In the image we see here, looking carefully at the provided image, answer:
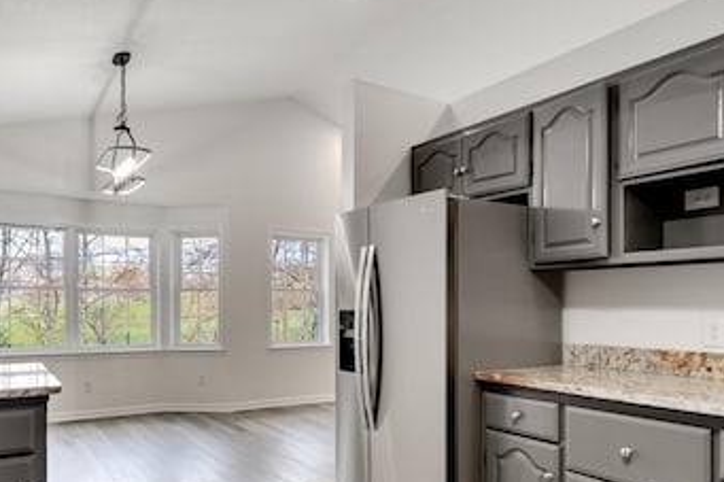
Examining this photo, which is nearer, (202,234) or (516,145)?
(516,145)

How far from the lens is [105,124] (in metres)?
5.93

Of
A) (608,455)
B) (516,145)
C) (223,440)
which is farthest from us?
(223,440)

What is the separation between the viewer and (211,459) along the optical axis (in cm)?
452

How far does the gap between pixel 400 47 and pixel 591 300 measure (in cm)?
231

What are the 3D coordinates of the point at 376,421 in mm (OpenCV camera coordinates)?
(70, 902, 2868)

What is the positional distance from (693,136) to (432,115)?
1706mm

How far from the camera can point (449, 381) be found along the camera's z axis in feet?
8.35

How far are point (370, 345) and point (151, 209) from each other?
455 centimetres

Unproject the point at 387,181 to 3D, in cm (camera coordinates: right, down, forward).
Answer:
(14, -33, 357)

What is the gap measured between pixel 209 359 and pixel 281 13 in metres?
3.95

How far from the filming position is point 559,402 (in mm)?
2290

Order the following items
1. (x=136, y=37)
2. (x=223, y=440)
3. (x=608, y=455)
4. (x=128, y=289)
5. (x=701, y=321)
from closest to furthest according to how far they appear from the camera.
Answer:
(x=608, y=455) < (x=701, y=321) < (x=136, y=37) < (x=223, y=440) < (x=128, y=289)

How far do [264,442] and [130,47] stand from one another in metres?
3.31

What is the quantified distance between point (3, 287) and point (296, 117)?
3.69 metres

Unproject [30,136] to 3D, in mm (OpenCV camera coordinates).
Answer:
(-3170, -966, 5712)

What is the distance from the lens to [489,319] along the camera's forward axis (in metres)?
2.72

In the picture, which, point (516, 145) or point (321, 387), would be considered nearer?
point (516, 145)

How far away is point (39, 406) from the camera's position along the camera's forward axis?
6.55 feet

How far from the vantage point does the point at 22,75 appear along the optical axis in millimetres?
4259

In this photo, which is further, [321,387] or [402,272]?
[321,387]

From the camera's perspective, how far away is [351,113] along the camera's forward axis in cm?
351

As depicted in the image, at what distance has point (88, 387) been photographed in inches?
238
